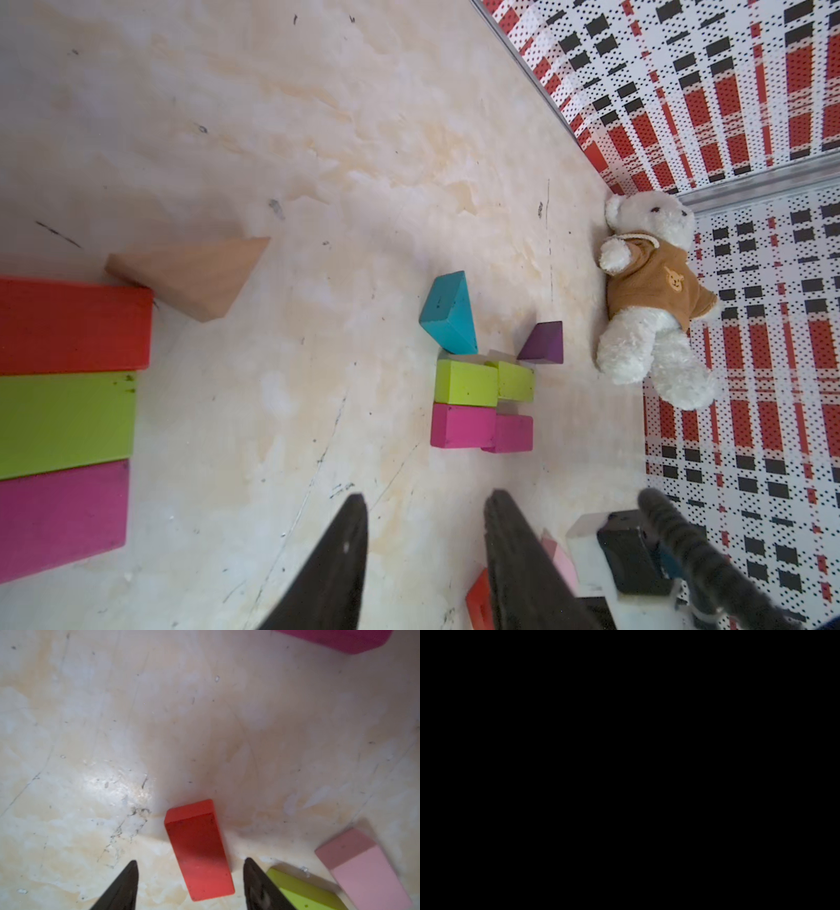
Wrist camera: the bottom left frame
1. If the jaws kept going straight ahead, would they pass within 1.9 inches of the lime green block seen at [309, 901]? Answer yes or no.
no
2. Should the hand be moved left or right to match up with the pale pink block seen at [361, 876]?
right
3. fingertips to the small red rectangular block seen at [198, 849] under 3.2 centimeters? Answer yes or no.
yes
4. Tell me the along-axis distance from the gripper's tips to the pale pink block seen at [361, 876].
0.3 inches
